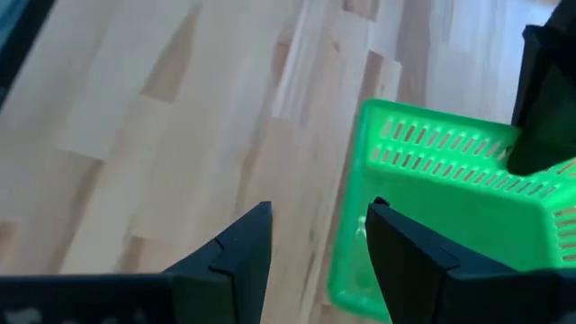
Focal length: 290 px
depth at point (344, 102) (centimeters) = 32.1
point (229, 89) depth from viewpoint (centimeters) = 29.7
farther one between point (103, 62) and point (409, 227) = point (103, 62)
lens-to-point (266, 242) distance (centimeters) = 8.8
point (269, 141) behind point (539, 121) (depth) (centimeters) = 12.3
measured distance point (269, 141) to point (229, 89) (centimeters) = 6.7
